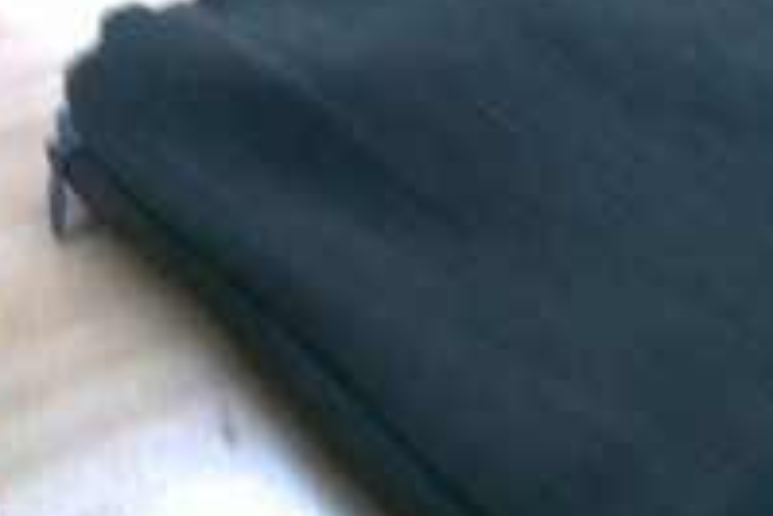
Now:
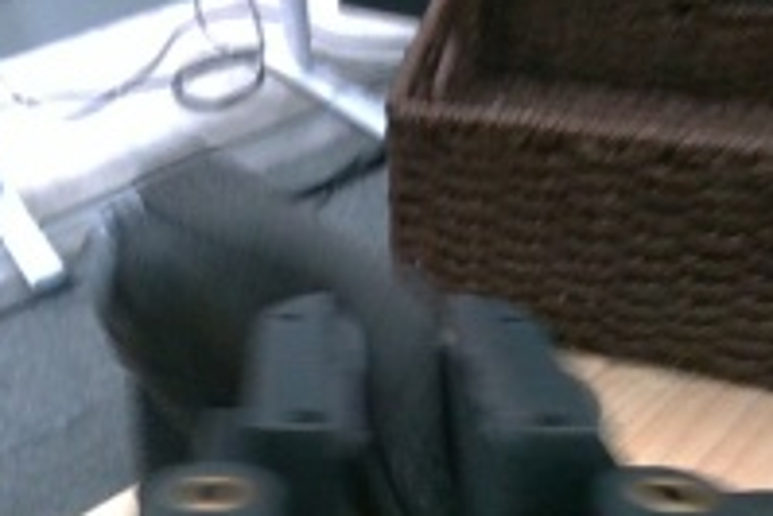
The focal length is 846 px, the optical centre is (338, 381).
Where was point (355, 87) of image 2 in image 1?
out of view
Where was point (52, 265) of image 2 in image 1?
out of view
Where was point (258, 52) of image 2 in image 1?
out of view
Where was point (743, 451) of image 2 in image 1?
out of view
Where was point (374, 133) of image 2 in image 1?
out of view
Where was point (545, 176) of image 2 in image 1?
out of view
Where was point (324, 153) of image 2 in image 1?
out of view
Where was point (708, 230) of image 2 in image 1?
out of view
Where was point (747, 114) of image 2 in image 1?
out of view
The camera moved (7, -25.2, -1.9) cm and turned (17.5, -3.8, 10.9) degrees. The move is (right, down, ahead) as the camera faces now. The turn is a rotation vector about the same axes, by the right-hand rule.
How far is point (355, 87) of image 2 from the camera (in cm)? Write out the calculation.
In image 1: out of view, so can't triangulate
Depth ≈ 182.4 cm
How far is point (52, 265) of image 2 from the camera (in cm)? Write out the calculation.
In image 1: out of view, so can't triangulate
Depth ≈ 151.8 cm
